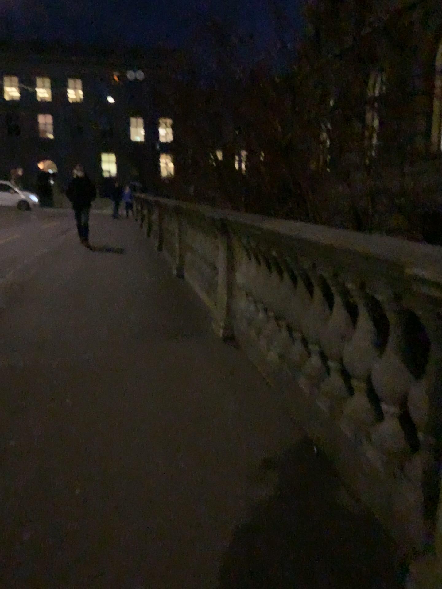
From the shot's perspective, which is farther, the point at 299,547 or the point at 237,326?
the point at 237,326

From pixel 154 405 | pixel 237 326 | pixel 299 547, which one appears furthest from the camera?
pixel 237 326

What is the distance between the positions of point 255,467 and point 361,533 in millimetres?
614

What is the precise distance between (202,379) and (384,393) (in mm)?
1651

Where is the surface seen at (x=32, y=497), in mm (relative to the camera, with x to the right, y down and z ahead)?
(-832, 926, 2188)

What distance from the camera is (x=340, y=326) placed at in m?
2.39

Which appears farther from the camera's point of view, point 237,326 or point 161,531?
point 237,326

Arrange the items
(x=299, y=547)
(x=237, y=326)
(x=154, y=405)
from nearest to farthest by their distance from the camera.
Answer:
(x=299, y=547) < (x=154, y=405) < (x=237, y=326)

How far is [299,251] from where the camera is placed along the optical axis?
8.46 ft

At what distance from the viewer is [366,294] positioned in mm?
2088

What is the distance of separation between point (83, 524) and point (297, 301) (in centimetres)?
166

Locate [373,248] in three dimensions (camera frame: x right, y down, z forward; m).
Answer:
(0.58, -0.15, 1.88)

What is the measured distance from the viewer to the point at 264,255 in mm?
3428

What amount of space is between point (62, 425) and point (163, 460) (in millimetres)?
736

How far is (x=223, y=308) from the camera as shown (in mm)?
4488

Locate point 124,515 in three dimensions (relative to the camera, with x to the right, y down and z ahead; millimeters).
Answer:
(-398, 945, 2051)

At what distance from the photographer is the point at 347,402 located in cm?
233

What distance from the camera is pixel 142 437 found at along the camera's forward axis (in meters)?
2.70

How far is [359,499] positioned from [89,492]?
46.0 inches

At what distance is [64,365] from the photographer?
3797mm

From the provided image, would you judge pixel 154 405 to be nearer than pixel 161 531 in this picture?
No

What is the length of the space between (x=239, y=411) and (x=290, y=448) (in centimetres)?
53

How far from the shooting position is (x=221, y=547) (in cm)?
185
